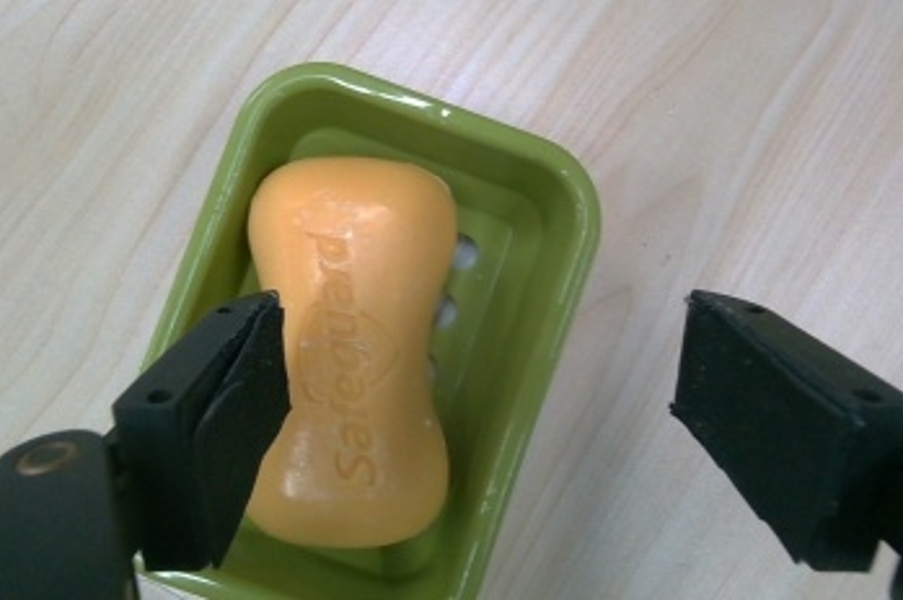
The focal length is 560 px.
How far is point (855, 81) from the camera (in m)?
0.175
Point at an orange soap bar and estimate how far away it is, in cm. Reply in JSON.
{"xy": [353, 221], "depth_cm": 12.5}
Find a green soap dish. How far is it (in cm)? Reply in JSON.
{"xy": [322, 112], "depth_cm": 14.4}
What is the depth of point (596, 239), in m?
0.136
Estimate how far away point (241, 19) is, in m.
0.170
